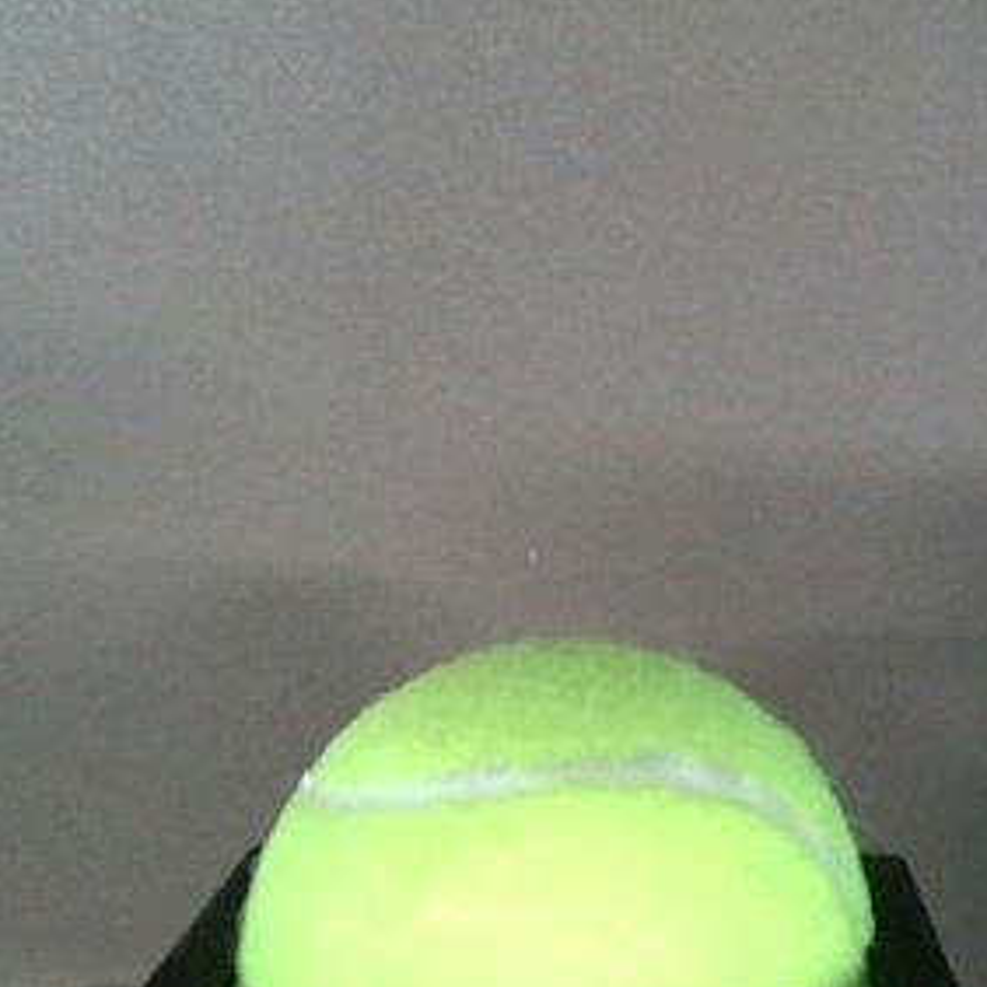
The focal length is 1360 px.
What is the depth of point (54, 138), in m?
0.20
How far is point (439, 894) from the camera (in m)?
0.12
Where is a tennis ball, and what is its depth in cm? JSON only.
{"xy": [551, 943], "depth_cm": 11.7}
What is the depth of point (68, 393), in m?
0.21
